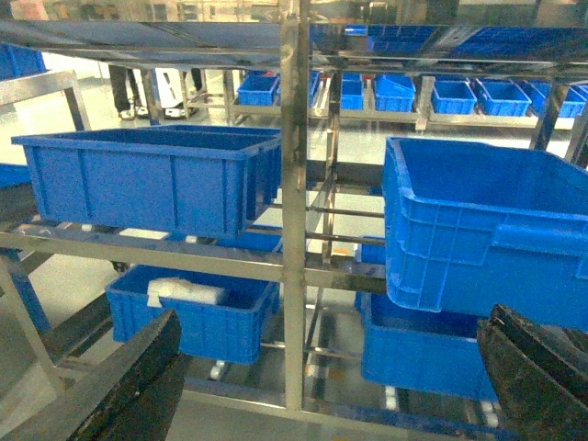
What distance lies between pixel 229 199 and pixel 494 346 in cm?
62.3

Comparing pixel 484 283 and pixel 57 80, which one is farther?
pixel 57 80

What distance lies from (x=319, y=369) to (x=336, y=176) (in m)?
0.672

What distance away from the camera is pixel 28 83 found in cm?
108.5

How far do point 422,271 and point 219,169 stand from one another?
0.388 metres

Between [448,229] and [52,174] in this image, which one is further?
[52,174]

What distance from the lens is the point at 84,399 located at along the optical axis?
6.6cm

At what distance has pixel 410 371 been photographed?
88.6 cm

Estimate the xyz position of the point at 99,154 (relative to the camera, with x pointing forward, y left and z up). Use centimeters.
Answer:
(69.3, 37.8, 14.3)

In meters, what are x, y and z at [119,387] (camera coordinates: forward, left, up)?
(0.070, 0.034, -0.030)

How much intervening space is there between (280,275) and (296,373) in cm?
26.0

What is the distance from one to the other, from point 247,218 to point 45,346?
2.059 ft

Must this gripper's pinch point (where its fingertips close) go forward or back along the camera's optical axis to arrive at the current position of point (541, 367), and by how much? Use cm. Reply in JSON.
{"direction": "back", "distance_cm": 2.1}

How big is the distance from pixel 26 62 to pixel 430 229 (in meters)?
1.339

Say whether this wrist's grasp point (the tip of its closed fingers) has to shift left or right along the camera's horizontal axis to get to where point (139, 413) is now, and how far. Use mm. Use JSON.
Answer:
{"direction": "left", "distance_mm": 43}

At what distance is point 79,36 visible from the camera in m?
0.675

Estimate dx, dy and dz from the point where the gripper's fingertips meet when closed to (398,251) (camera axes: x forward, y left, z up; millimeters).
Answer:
(412, -124, -6)

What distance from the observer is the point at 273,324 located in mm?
1197

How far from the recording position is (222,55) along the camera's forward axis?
2.766 feet

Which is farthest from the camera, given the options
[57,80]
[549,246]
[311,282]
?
[57,80]

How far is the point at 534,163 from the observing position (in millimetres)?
795

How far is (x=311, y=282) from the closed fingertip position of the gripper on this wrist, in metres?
0.562

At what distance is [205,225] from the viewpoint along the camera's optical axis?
709 mm

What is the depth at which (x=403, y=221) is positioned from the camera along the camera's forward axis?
0.488m

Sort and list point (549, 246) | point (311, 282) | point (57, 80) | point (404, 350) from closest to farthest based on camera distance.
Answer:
point (549, 246) < point (311, 282) < point (404, 350) < point (57, 80)

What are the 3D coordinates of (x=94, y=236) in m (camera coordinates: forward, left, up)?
(0.728, 0.408, -0.011)

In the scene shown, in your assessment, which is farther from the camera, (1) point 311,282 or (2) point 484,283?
(1) point 311,282
